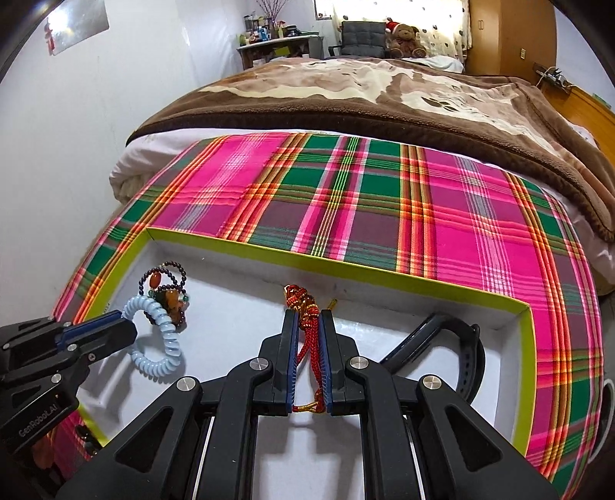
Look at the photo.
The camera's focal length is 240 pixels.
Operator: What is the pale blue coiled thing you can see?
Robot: It looks like a spiral hair tie.
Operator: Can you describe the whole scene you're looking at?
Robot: I'm looking into a shallow white box with a yellow-green rim, which holds a few small items and sits on a bright plaid cloth. My black gripper reaches in from the bottom of the view. Behind it are a bed with a brown and cream blanket, a wooden cabinet and a teddy bear by a patterned curtain.
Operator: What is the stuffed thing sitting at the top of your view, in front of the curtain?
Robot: It's a brown teddy bear.
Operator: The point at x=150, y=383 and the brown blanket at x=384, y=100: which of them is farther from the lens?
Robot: brown blanket at x=384, y=100
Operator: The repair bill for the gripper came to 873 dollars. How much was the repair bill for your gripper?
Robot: 873 dollars.
